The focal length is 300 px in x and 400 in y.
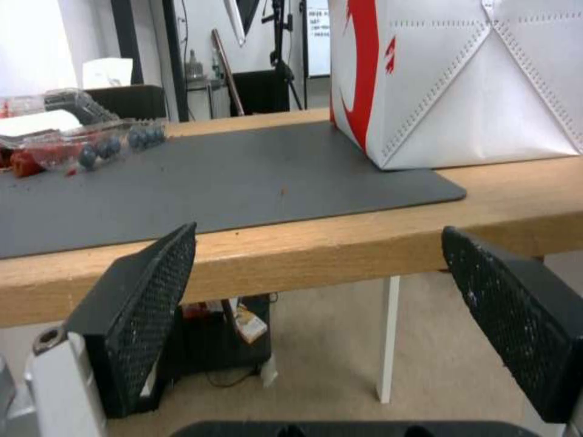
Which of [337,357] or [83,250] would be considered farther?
[337,357]

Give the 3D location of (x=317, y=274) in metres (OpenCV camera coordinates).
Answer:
(0.015, 0.025, 0.175)

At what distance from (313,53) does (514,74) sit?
2.315 meters

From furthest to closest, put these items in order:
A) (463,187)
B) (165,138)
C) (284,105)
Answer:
(284,105)
(165,138)
(463,187)

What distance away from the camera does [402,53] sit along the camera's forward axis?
0.828ft

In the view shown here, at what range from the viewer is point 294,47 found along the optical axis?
2.514 m

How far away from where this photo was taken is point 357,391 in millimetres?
1061

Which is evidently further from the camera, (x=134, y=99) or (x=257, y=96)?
(x=257, y=96)

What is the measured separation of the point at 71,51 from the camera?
0.739 meters

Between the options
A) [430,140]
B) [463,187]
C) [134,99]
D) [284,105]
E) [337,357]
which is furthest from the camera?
[284,105]

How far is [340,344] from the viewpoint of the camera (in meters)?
1.243

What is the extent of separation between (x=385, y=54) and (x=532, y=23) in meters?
0.128

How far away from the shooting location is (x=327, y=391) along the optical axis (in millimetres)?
1069

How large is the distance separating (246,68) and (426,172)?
2623mm

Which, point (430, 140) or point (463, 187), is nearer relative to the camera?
point (463, 187)

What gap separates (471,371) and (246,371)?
0.858 meters

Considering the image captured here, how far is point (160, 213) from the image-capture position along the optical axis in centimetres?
23.8

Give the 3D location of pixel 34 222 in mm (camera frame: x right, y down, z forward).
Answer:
(-218, 3, 246)

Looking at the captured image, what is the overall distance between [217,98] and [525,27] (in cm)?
201.5

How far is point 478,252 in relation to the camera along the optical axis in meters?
0.097

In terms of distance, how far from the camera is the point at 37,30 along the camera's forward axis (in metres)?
0.680

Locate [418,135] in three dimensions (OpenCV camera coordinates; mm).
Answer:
(115, -56, 268)

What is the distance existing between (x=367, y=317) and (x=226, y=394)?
2.208 feet
